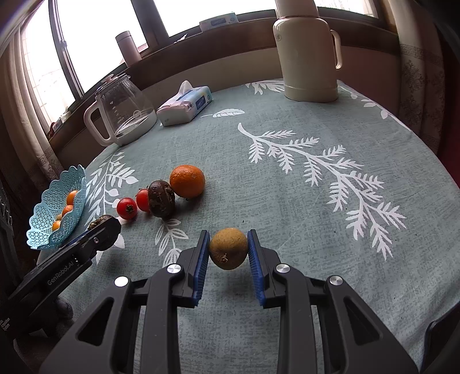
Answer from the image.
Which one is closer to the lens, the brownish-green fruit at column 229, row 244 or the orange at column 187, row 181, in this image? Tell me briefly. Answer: The brownish-green fruit, I think.
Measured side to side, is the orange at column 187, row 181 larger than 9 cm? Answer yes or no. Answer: no
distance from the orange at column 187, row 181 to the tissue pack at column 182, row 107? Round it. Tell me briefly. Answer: It comes to 25 cm.
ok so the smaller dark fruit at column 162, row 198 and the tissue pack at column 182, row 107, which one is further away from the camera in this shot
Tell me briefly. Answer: The tissue pack is more distant.
